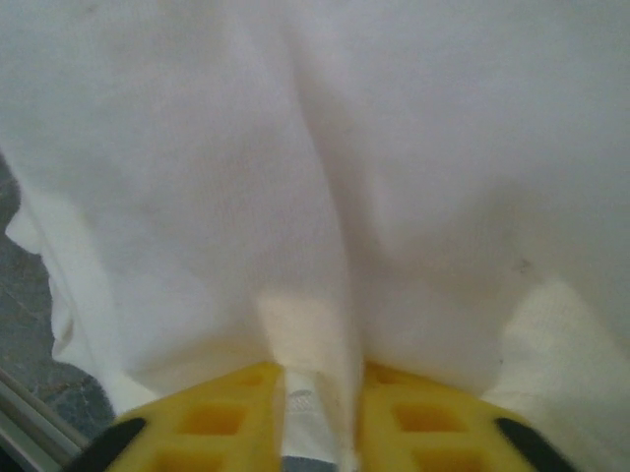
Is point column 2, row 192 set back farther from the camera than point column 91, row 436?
Yes
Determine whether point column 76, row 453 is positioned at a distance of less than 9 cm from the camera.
No
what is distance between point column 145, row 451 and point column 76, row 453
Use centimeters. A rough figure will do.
I get 23 cm.
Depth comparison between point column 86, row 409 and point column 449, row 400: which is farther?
point column 86, row 409
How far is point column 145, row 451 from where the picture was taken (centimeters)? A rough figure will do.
About 6 cm.
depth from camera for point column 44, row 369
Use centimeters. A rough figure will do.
Its depth is about 25 cm.
